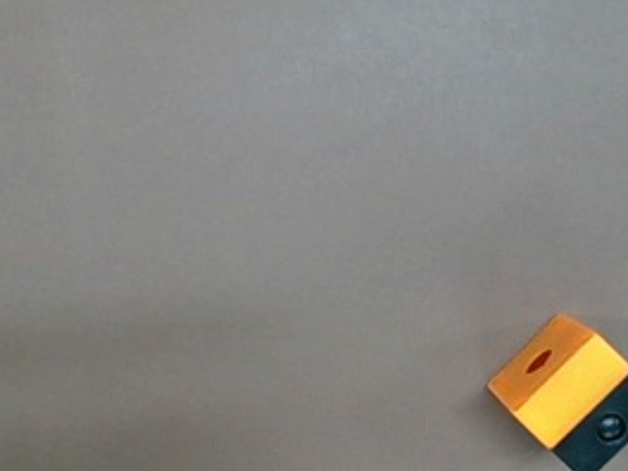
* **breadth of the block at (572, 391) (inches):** 3.5
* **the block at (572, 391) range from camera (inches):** 22.2
